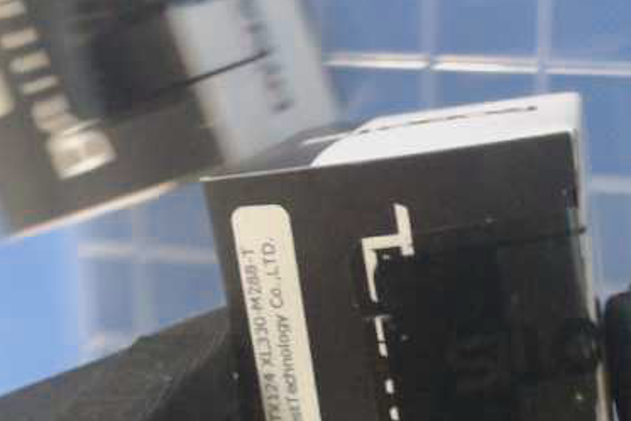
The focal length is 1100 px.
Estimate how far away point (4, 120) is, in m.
0.188
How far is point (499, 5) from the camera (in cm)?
21.1
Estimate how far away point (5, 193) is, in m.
0.193
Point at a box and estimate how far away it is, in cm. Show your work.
Position in the image: (428, 350)
Endpoints: (241, 369), (598, 329)
Apparent span = √((598 - 241)² + (369 - 329)²) = 359 px
True span ≈ 4.0 cm
Depth = focal length × true span / apparent span = 1100 × 4.0 / 359 = 12.3 cm
